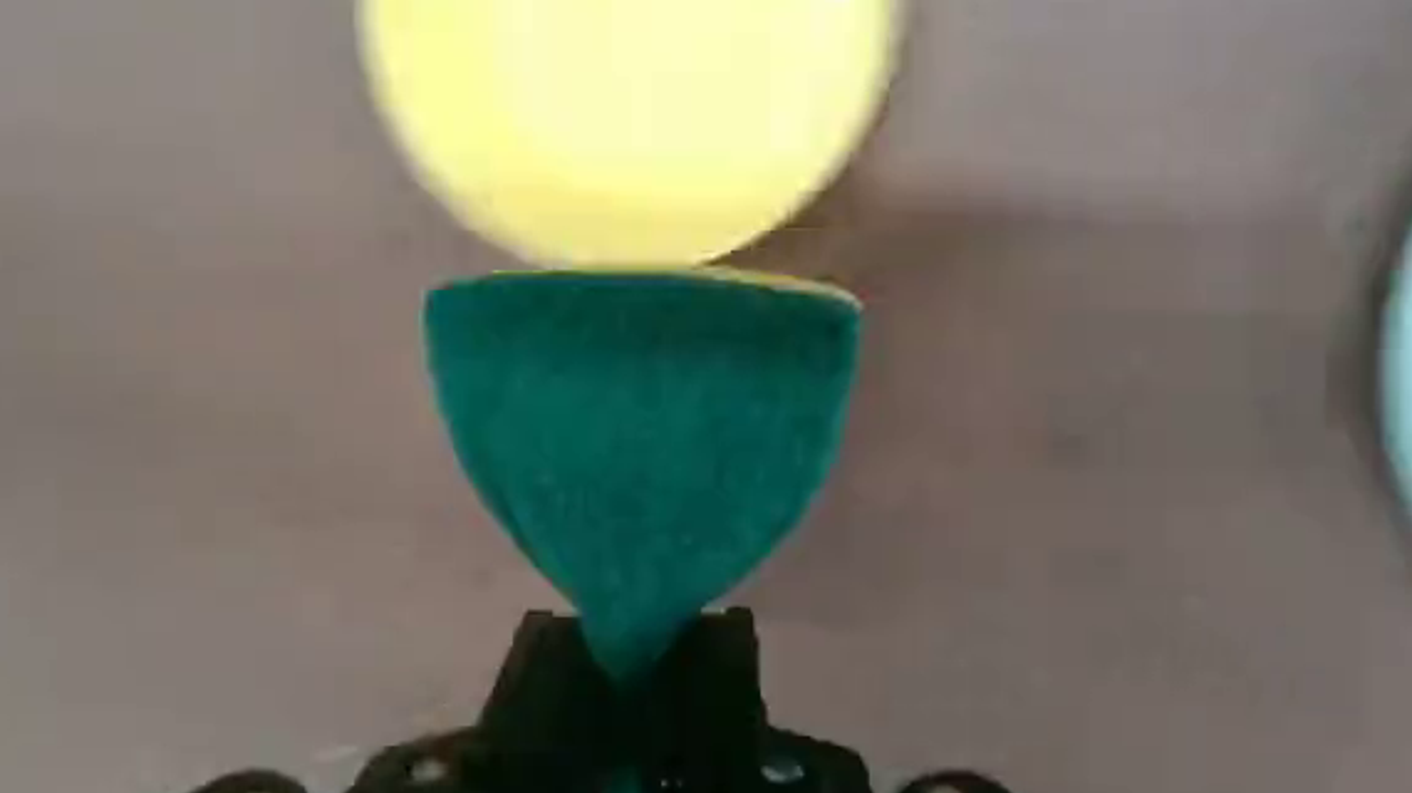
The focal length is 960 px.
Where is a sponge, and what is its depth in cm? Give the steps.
Position in the image: (645, 422)
Opposite edges: (641, 274), (646, 671)
Span in the image = sqrt((646 - 641)^2 + (671 - 274)^2) = 397 px
True span: about 5.4 cm
Depth = focal length * true span / span in the image = 960 * 5.4 / 397 = 13.1 cm
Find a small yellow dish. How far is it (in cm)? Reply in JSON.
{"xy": [627, 3], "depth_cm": 24.4}
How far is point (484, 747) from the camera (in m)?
0.11
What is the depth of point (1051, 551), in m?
0.26
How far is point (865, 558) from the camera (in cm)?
27.6
